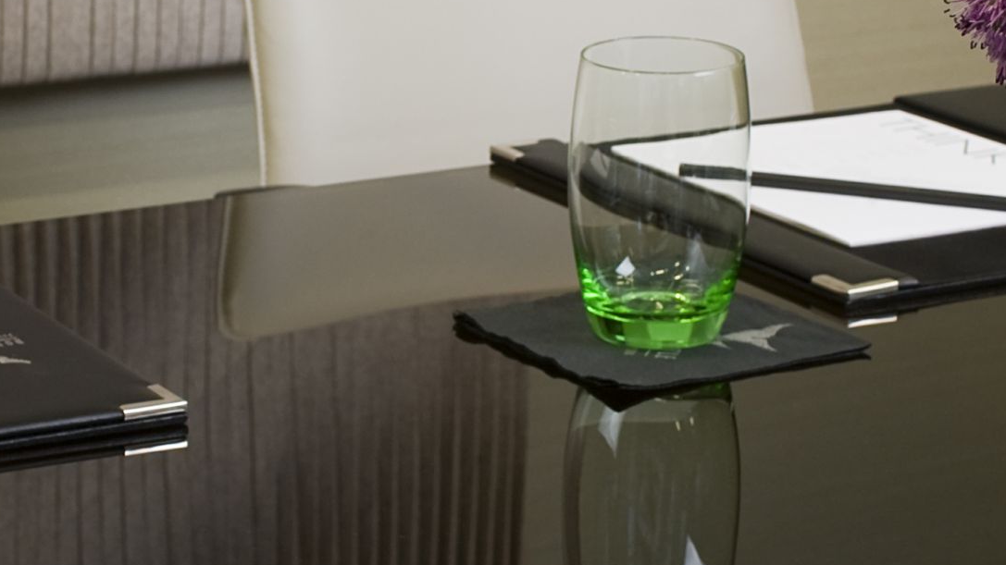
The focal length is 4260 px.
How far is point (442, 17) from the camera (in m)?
2.057
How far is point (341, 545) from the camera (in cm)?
137.7
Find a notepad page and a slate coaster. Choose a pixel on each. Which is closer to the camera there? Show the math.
Notepad page: pixel (879, 163), depth ~ 181.3 cm
Slate coaster: pixel (639, 371), depth ~ 152.2 cm
Comparison: 152.2 < 181.3
Answer: slate coaster
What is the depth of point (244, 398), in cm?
151.2
